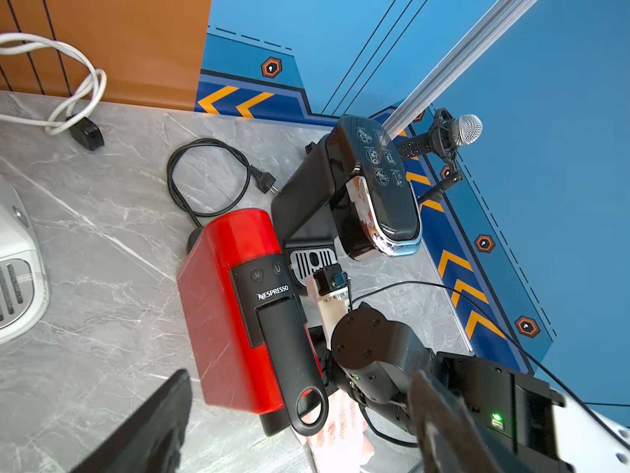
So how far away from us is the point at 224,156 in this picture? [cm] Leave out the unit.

52.6

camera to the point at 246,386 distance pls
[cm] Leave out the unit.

24.2

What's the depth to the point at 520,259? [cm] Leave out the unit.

64.0

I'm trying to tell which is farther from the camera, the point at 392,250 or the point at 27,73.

point at 27,73

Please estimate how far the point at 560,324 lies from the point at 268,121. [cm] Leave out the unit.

77.3

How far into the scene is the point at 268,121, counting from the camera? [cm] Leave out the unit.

62.9

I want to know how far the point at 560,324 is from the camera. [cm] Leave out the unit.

59.6

